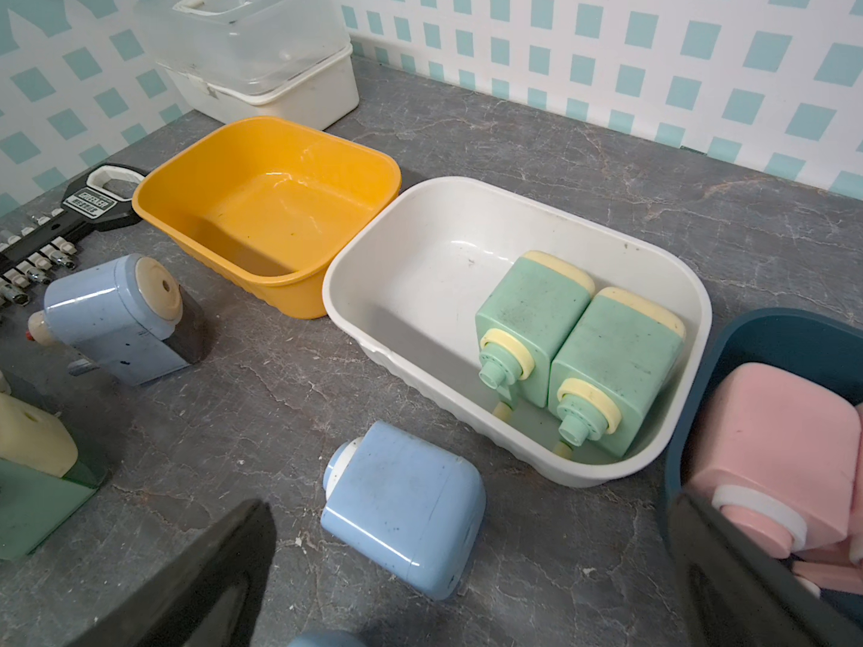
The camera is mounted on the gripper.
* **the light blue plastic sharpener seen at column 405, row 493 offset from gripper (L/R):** 3 cm left
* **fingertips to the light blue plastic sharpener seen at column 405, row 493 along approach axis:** 7 cm
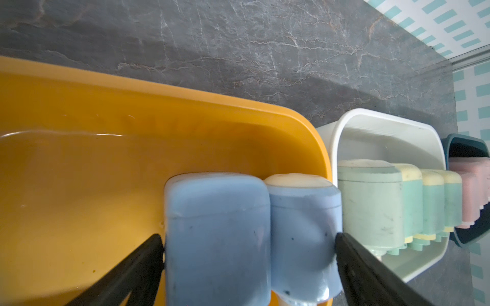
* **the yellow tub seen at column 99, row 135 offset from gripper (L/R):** 11 cm left
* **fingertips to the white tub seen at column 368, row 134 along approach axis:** 17 cm
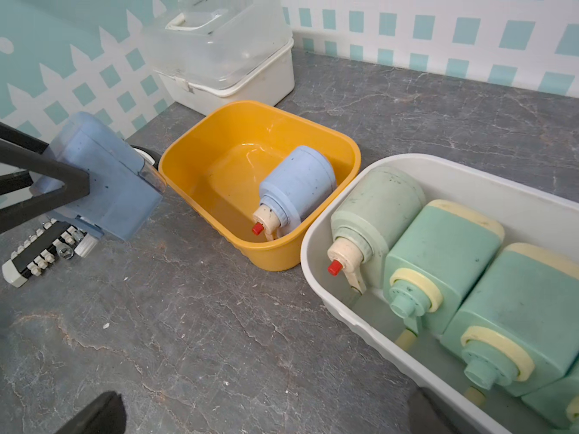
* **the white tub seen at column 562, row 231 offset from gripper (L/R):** 23 cm right
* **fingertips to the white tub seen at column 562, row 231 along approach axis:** 14 cm
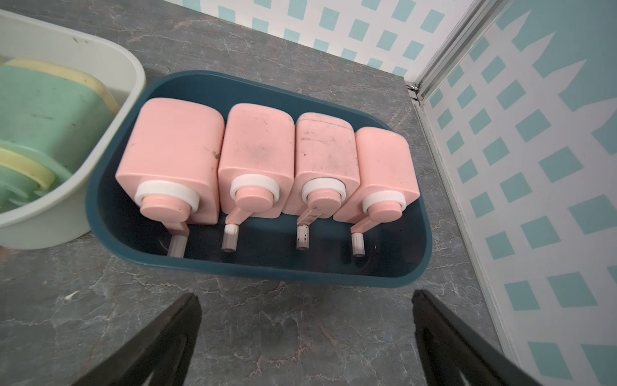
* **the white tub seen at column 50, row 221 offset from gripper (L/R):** 16 cm left
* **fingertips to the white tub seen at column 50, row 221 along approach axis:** 4 cm
